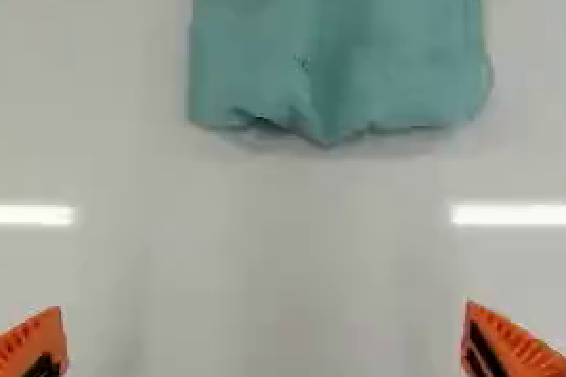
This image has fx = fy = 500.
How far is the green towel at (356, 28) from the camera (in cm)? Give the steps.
Real size ≈ 20.9 cm
Endpoints: (189, 41), (481, 20)
Size in the image = sqrt((481 - 189)^2 + (41 - 20)^2) = 293 px
Distance = focal length * real size / size in the image = 500 * 20.9 / 293 = 35.7 cm
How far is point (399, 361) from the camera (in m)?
0.274
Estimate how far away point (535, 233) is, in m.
0.307
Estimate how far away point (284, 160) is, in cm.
33.0
